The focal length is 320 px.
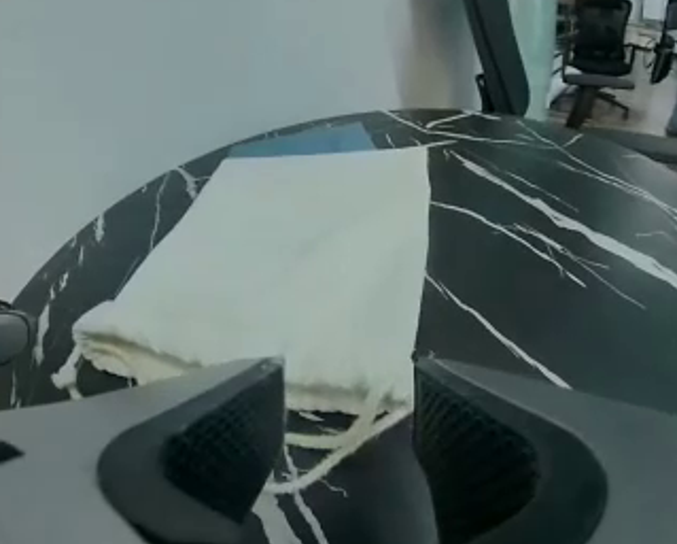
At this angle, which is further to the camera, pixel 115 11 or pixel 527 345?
pixel 115 11

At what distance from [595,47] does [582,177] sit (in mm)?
3282

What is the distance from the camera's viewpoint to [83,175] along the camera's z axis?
0.38 meters

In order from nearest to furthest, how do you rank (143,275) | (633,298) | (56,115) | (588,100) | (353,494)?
(353,494) < (633,298) < (143,275) < (56,115) < (588,100)

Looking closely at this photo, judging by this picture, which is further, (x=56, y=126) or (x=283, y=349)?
(x=56, y=126)

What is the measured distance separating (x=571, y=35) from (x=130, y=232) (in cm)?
367.6

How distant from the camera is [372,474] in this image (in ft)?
0.50

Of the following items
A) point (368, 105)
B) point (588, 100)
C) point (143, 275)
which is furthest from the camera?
point (588, 100)

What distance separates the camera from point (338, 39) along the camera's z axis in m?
0.55

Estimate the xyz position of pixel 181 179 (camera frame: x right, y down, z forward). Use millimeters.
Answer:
(-236, -130, 436)

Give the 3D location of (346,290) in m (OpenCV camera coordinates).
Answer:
(0.006, 0.013, 0.237)

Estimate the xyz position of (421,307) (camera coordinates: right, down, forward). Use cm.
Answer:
(5.8, 2.6, 22.4)

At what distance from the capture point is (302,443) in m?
0.17

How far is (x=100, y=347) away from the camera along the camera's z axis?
20.2cm

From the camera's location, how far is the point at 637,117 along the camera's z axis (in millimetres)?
1959

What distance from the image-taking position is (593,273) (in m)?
0.21

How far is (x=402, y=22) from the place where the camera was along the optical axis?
64.1 cm

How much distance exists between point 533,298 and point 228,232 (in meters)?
0.27

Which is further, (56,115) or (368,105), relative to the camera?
(368,105)

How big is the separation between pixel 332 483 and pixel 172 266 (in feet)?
0.73

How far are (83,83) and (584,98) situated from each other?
52.72 inches

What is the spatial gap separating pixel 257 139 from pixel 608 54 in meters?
3.42

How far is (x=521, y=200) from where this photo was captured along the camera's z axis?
0.941 feet
